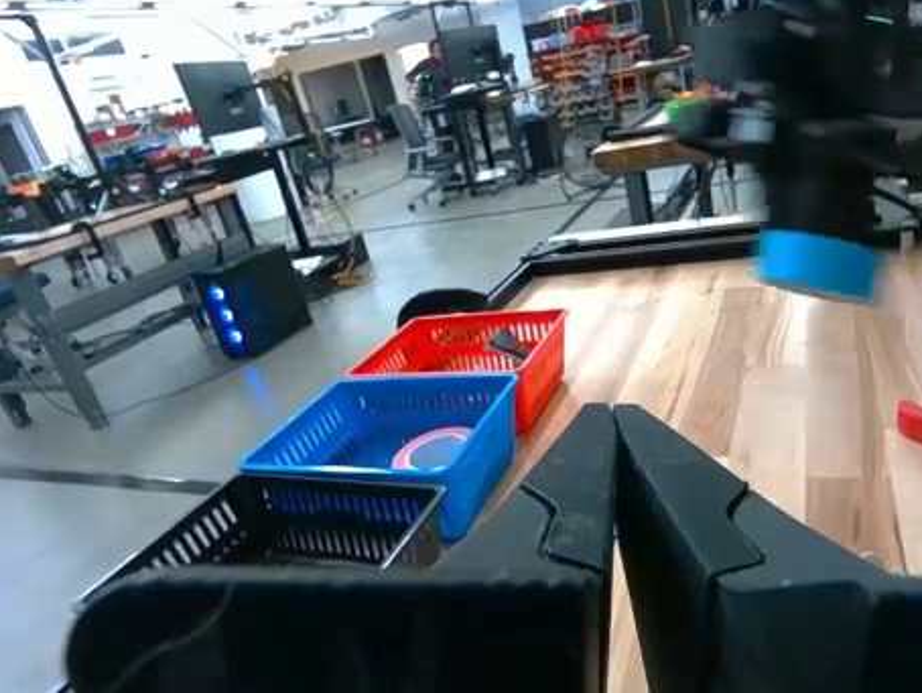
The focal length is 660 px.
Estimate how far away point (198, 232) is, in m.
3.681
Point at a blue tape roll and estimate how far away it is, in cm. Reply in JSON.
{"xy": [825, 267], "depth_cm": 33.8}
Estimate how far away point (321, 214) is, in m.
5.297
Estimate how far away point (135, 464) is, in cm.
258.7
